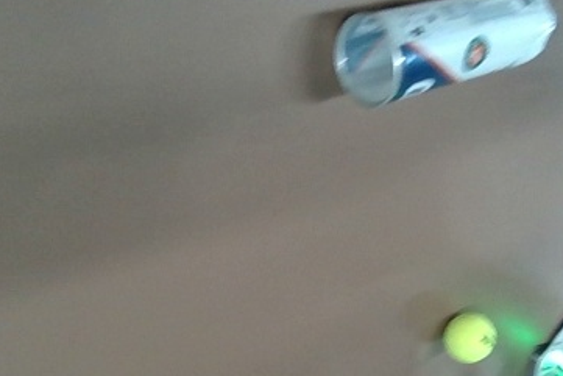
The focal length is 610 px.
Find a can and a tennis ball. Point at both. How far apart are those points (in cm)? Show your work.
Can: at (400, 52), depth ≈ 47.6 cm
Tennis ball: at (468, 333), depth ≈ 81.5 cm
Offset in the image plane ≈ 29.6 cm
Depth offset = 81.5 − 47.6 = 33.9 cm
Straight-line distance = √(offset in the image plane² + depth offset²) = √(29.6² + 33.9²) = 45.0 cm
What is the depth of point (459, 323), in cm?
82.6
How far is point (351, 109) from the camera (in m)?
0.562
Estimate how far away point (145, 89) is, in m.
0.431
